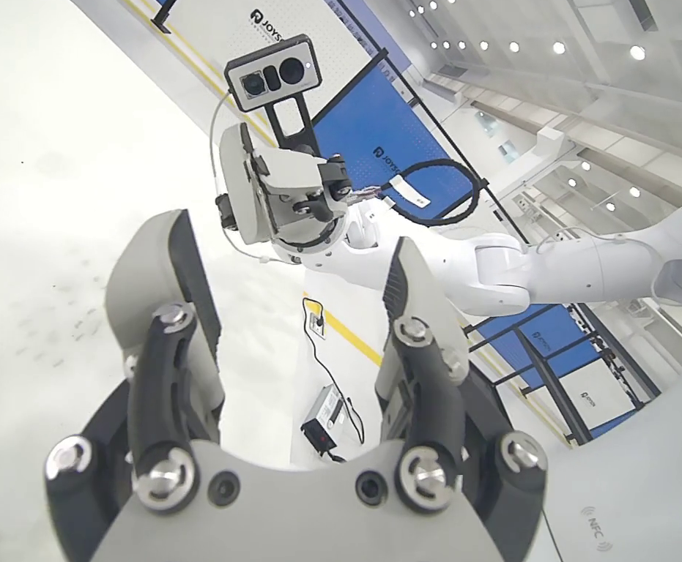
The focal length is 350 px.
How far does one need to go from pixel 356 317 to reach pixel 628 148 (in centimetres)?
712.4

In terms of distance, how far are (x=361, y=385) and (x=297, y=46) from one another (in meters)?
1.817

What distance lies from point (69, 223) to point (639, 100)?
939.3 cm

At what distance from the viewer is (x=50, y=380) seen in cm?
21.3

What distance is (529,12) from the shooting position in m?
7.106

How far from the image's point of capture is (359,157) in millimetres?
2973

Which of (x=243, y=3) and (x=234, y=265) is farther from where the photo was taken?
(x=243, y=3)

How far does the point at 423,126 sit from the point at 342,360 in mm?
2007

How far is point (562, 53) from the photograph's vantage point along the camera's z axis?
751.4 centimetres

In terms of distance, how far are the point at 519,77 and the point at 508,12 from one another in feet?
4.800

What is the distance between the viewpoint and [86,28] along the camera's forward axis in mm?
438

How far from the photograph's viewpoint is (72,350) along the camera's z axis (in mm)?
233

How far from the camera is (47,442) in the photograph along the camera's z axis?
0.198 metres

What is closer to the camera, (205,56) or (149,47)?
(149,47)

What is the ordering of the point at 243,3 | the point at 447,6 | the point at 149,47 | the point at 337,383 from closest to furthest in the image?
the point at 337,383, the point at 149,47, the point at 243,3, the point at 447,6

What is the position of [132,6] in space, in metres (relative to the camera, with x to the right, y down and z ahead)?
(-1.477, -1.952, 2.118)

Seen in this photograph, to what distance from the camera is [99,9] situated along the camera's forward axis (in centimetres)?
174.5

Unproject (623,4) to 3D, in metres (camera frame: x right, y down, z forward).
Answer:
(5.498, -5.280, 6.203)

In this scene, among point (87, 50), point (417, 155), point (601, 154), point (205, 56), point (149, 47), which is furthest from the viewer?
point (601, 154)

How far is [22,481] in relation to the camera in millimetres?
179

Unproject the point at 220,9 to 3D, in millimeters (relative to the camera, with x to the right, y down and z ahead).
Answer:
(-855, -1952, 2228)

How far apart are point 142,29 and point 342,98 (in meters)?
1.523

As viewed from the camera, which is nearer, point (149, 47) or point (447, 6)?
point (149, 47)
